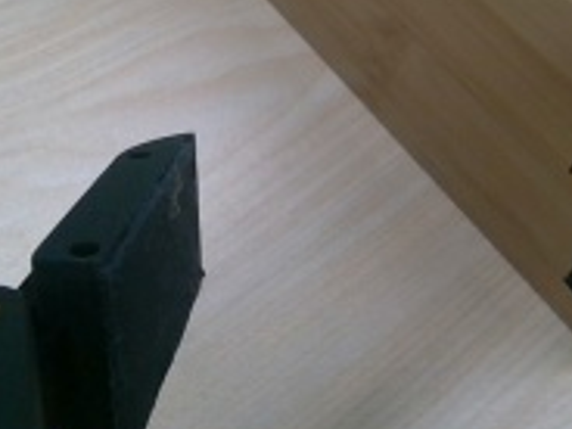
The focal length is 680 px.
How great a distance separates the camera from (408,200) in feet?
0.575

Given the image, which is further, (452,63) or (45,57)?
(45,57)

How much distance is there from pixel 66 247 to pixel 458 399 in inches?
4.27

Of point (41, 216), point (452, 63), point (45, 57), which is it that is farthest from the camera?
point (45, 57)

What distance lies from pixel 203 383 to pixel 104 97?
8.2 cm

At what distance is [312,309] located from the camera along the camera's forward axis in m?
0.161

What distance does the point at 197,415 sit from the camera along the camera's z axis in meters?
0.149

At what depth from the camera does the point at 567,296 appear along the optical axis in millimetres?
156

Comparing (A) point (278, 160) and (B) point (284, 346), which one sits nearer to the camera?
(B) point (284, 346)

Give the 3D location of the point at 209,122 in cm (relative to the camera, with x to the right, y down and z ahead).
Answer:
(-2.0, -2.5, 18.3)

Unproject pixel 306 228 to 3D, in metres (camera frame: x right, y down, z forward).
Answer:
(0.005, 0.003, 0.170)

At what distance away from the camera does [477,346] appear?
158mm

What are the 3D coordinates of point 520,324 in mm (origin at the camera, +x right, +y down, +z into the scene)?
(57, 26, 162)

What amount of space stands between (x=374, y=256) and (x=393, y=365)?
27mm

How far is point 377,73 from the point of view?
174 millimetres

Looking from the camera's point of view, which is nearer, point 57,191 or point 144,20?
point 57,191

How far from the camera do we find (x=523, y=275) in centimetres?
16.6

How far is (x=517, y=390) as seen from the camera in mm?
154

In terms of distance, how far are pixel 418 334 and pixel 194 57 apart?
0.099m

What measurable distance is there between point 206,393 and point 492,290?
0.236 feet

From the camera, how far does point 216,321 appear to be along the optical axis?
0.158 metres

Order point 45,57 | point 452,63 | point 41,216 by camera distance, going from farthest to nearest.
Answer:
point 45,57 → point 41,216 → point 452,63
